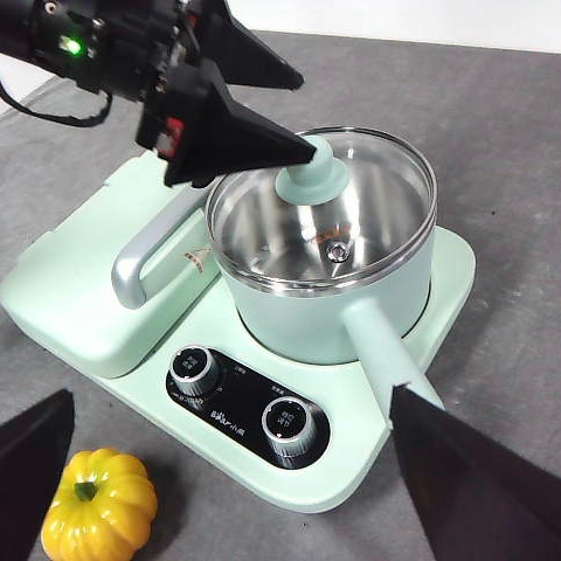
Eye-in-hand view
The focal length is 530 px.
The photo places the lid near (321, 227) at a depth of 0.357 meters.
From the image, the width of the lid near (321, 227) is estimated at 0.085 meters.
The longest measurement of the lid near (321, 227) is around 0.155 meters.
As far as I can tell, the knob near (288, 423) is 0.339 meters from the camera.
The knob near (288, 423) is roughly 0.032 meters across.
